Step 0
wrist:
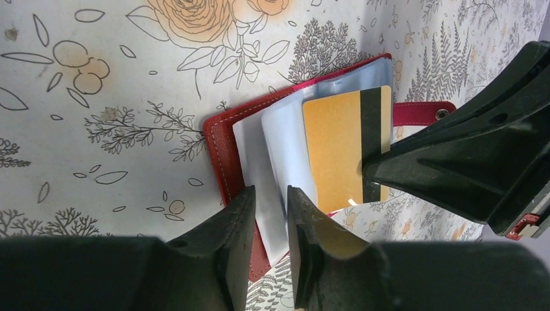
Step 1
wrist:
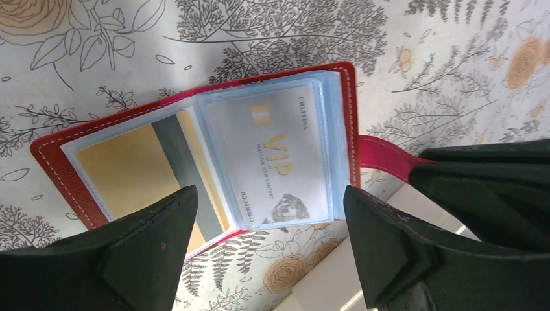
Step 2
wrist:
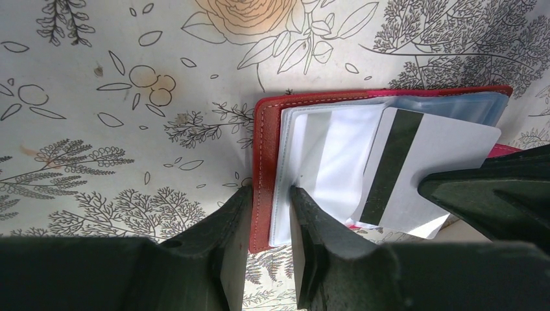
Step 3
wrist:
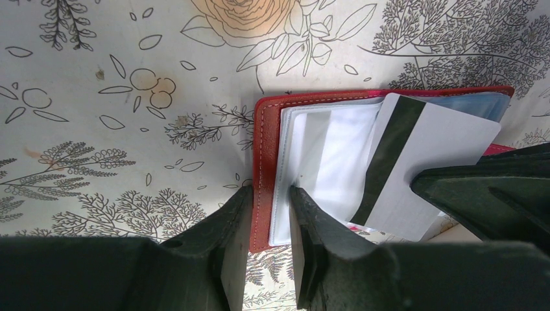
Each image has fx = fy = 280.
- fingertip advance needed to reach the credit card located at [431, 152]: 15 mm
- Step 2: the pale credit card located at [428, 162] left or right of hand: right
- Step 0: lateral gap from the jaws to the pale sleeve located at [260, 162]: left: 7 mm
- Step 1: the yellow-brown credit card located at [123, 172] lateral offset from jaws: left: 74 mm
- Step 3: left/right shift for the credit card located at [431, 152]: right: 84 mm
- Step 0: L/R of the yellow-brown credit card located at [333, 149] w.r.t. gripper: right
